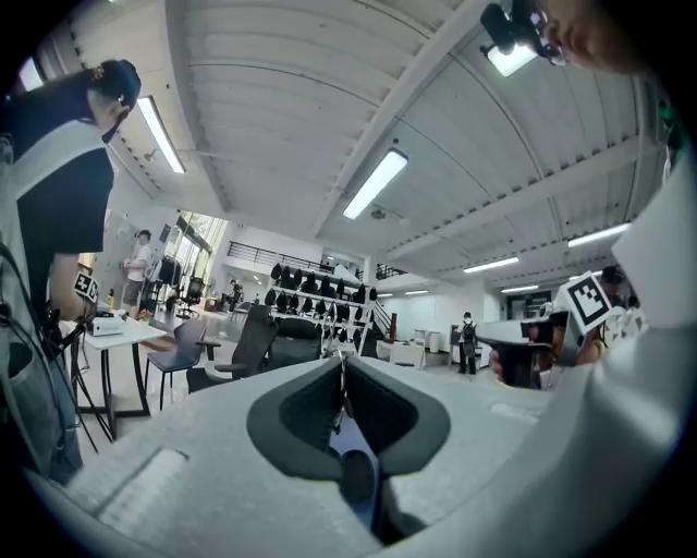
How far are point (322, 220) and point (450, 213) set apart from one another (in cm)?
211.6

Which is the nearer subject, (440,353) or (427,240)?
(427,240)

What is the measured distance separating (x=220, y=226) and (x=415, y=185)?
587.4cm

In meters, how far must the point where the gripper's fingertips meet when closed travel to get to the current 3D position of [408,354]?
3.556

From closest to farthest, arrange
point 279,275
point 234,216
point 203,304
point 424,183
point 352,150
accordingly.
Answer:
point 352,150 → point 424,183 → point 279,275 → point 234,216 → point 203,304

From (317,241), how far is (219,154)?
2.413 m

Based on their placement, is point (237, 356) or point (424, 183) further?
point (424, 183)

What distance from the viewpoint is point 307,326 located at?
145.2cm

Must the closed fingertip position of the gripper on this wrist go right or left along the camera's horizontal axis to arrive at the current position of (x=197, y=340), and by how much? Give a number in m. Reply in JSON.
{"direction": "left", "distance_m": 1.428}

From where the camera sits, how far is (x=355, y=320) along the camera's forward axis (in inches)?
122.66

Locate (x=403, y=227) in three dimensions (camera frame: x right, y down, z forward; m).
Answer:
(1.088, -0.917, 2.911)

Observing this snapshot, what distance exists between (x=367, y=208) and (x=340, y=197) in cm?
47.7

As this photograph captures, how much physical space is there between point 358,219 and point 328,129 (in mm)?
1691

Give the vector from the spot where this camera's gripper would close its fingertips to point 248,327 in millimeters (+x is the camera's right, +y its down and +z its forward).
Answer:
(-965, 457, 1353)

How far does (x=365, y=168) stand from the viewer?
1799mm

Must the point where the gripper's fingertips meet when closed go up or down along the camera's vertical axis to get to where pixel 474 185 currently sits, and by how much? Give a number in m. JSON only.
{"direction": "up", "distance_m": 1.212}

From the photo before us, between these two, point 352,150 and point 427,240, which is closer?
point 352,150

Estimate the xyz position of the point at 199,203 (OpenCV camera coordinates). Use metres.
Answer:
(-2.905, -1.461, 2.494)

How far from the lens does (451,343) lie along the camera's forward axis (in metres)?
4.330

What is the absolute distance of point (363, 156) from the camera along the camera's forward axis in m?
1.446

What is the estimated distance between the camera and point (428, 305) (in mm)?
5623

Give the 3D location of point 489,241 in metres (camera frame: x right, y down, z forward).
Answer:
(2.882, -0.697, 2.636)

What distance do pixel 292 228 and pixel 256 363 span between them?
9.318ft

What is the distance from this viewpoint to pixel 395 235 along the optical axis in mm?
3262

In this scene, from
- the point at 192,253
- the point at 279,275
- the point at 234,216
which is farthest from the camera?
the point at 192,253

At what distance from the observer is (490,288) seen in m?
4.419

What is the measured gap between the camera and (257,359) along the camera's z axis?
1.192 metres
